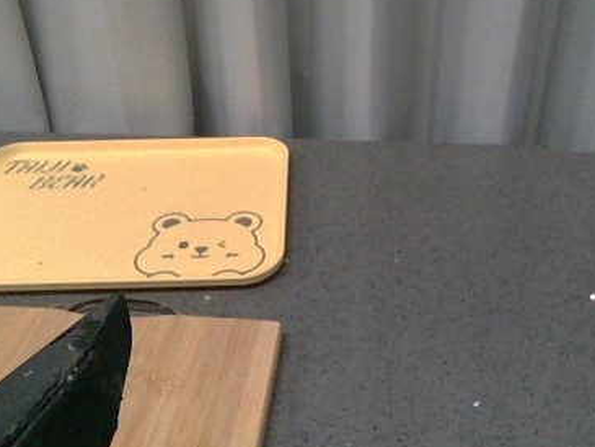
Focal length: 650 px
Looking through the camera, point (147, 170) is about 67.6 cm away.
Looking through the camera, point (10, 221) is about 60.7 cm away.
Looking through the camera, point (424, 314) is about 48.5 cm away.
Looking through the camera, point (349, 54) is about 67.8 cm away.
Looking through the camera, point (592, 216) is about 58.5 cm away.
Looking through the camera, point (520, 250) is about 54.5 cm away.
